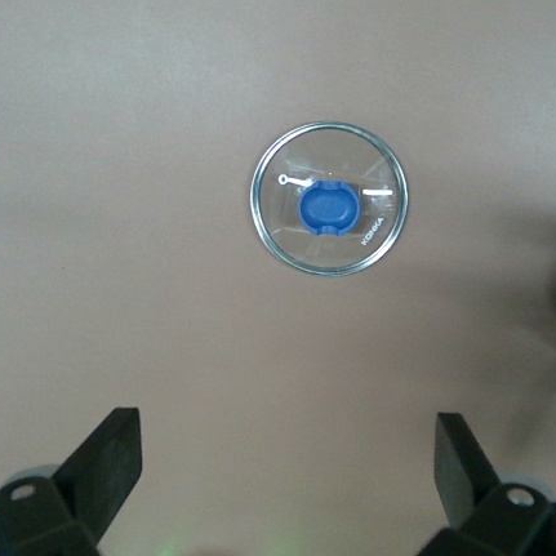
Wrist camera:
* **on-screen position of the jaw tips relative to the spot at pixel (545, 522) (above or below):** above
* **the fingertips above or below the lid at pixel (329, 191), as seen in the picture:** below
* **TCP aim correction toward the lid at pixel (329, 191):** 1.9cm right and 9.3cm up
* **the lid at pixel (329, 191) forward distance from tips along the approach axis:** 34.6cm
